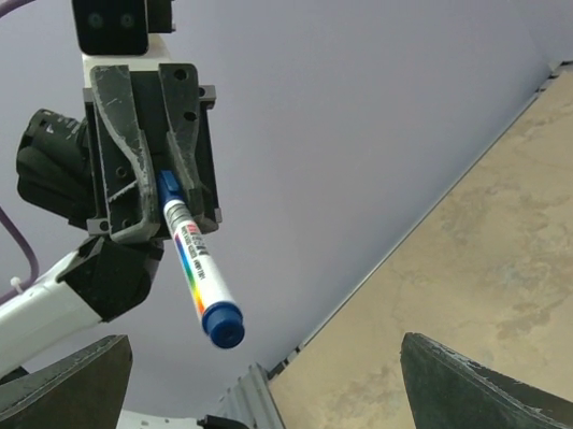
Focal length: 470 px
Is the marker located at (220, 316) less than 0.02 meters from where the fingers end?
no
